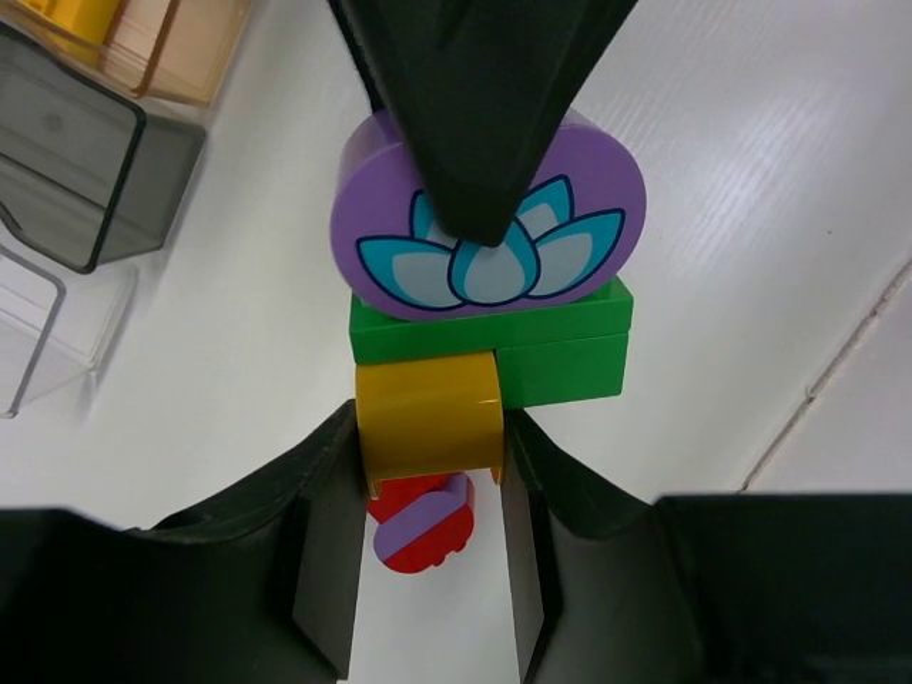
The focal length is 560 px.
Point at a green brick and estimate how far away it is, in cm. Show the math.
Pixel: (381, 338)
Endpoints: (349, 331), (632, 311)
Apparent span = √((632 − 349)² + (331 − 311)²) = 284 px
Actual span ≈ 6.3 cm
Depth = focal length × actual span / apparent span = 560 × 6.3 / 284 = 12.4 cm
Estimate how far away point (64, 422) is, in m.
0.34
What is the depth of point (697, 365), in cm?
31.4
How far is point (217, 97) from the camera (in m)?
0.29
